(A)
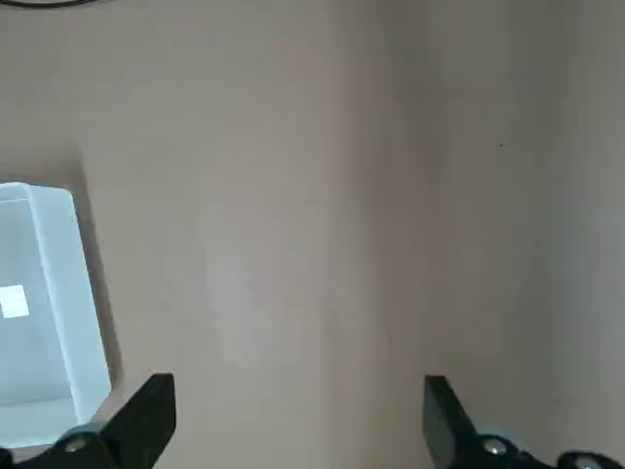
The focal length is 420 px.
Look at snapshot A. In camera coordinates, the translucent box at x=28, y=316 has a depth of 23.7 in.
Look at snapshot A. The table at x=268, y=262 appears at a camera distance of 23.6 in.
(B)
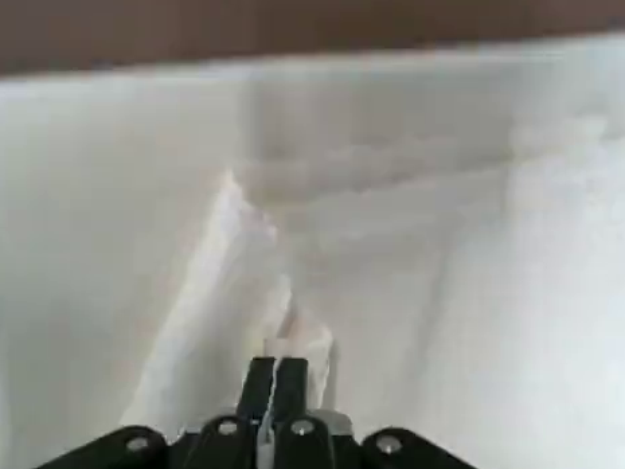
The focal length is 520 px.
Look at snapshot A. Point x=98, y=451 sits 3.8 in from the camera.
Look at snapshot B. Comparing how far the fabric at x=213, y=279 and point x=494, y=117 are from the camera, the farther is point x=494, y=117.
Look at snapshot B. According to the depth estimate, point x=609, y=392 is 8.6 in from the camera.
